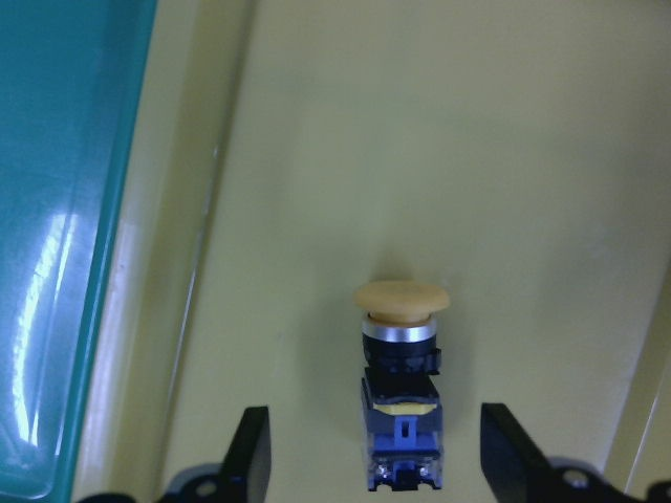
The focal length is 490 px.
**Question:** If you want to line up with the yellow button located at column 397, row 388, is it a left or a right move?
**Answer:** right

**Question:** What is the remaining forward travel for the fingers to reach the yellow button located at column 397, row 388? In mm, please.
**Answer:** 22

